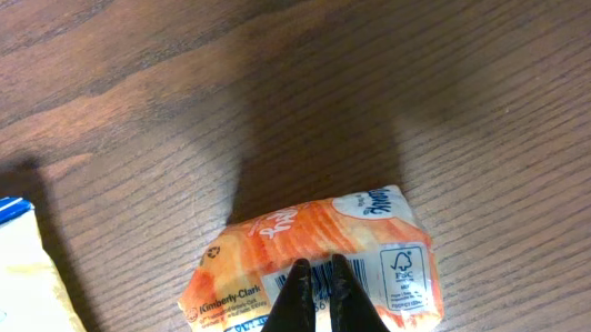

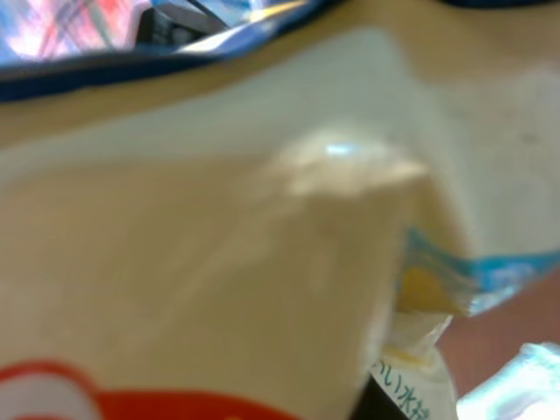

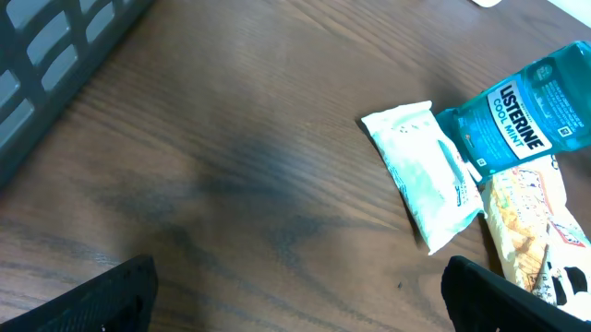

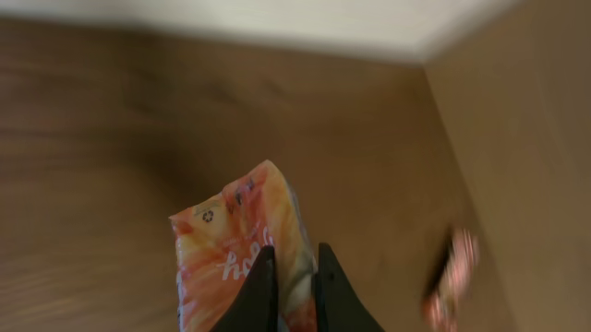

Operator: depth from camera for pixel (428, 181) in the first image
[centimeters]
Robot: That's 14.2 cm.
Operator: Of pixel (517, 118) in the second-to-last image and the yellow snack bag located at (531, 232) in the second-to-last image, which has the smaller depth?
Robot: Pixel (517, 118) in the second-to-last image sits closer.
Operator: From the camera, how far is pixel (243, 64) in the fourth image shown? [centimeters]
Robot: Close to 40.4 cm.
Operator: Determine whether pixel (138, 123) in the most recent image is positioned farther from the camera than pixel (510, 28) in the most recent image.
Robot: no
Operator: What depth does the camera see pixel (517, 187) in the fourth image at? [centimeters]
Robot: Around 52.1 cm.
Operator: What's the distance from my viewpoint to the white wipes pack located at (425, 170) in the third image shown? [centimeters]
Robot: It's 23.6 cm away.
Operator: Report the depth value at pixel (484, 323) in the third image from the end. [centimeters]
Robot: Approximately 33.1 cm.
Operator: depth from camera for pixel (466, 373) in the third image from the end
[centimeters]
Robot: 30.2 cm, roughly.
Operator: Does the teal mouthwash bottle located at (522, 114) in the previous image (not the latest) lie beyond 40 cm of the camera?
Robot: no
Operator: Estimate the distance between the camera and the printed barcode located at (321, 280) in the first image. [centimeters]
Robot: About 9.7 cm from the camera.
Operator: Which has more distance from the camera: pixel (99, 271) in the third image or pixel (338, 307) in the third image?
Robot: Pixel (338, 307) in the third image is farther.
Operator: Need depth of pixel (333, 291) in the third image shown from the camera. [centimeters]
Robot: I'd estimate 20.9 cm.
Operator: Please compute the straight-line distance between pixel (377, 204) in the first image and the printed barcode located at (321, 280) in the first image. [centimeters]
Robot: It's about 3.2 cm.
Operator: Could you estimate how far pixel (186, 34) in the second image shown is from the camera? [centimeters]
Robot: It's roughly 30.9 cm from the lens.
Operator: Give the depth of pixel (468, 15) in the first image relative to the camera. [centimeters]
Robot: Pixel (468, 15) in the first image sits about 12.9 cm away.
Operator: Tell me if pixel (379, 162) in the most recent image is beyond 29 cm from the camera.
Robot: yes
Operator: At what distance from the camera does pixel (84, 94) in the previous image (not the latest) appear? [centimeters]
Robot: That's 18.5 cm.
